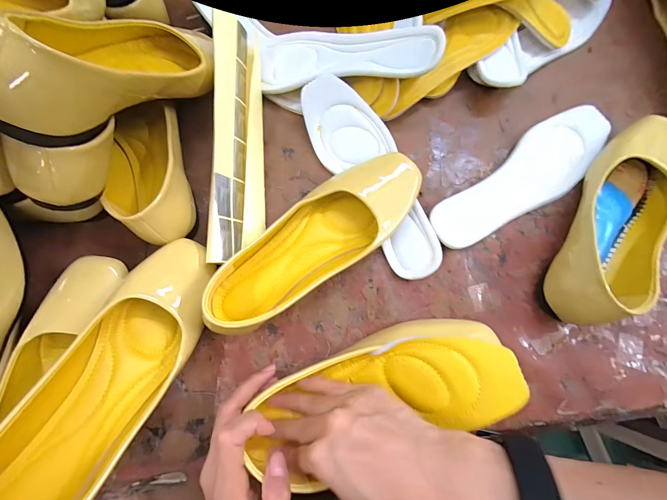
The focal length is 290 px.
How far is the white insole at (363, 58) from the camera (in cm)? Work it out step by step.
Endpoints: (261, 65), (445, 47)
Real span ≈ 20.3 cm
Span in the image = √((445 − 261)² + (65 − 47)²) = 185 px
Depth = focal length × real span ÷ span in the image = 290 × 20.3 ÷ 185 = 31.8 cm
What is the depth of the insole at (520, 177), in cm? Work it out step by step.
Endpoints: (443, 245), (603, 114)
Real span ≈ 22.6 cm
Span in the image = √((603 − 443)² + (245 − 114)²) = 207 px
Depth = focal length × real span ÷ span in the image = 290 × 22.6 ÷ 207 = 31.7 cm
